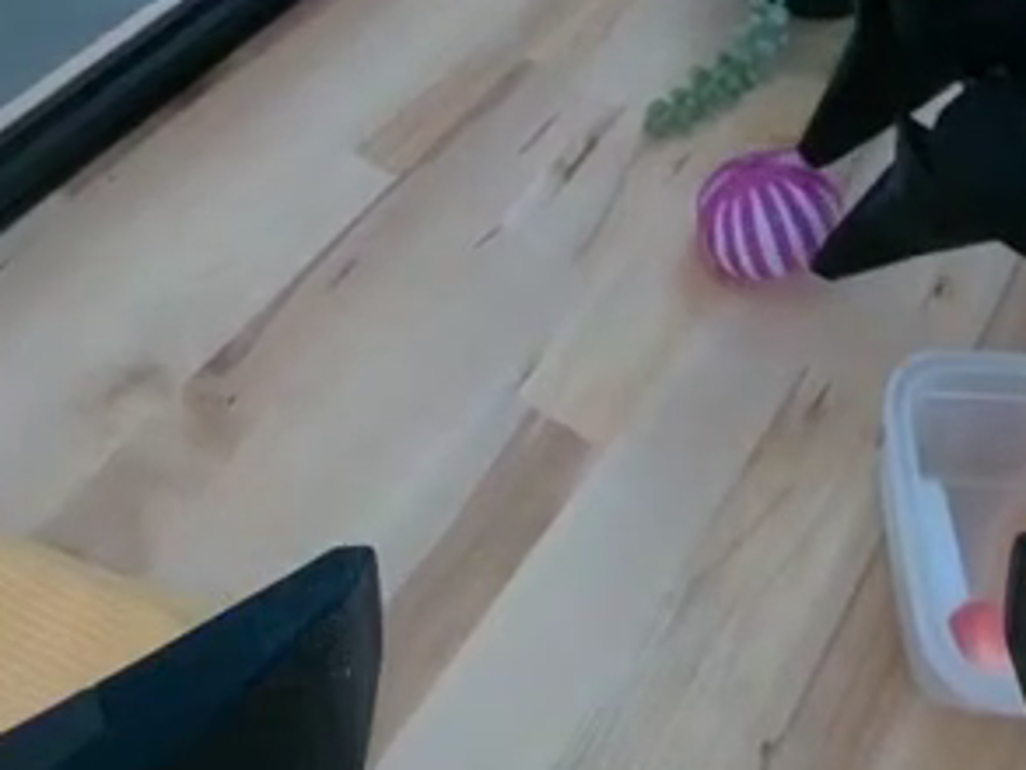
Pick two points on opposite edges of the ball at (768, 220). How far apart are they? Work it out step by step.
True size ≈ 4.9 cm
Endpoints: (768, 152), (768, 281)
Apparent size = 281 − 152 = 129 px
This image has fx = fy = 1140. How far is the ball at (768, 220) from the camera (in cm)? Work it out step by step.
Distance = focal length × true size ÷ apparent size = 1140 × 4.9 ÷ 129 = 43.3 cm
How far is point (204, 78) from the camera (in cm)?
46.7
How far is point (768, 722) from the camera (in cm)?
35.8
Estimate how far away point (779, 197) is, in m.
0.425
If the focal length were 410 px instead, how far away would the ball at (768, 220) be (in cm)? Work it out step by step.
Distance = focal length × true size ÷ apparent size = 410 × 4.9 ÷ 129 = 15.6 cm
